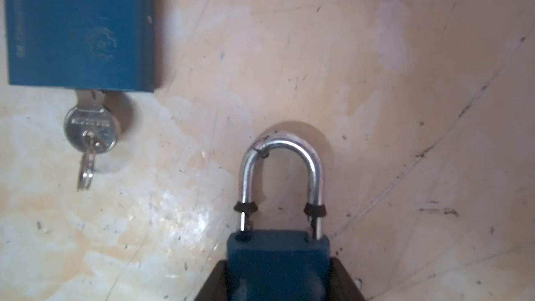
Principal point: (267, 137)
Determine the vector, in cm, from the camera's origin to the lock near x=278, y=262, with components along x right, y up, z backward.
(0.1, -3.9, -8.2)
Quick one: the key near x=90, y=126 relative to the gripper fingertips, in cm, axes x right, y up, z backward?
(-6.5, 5.4, 0.8)
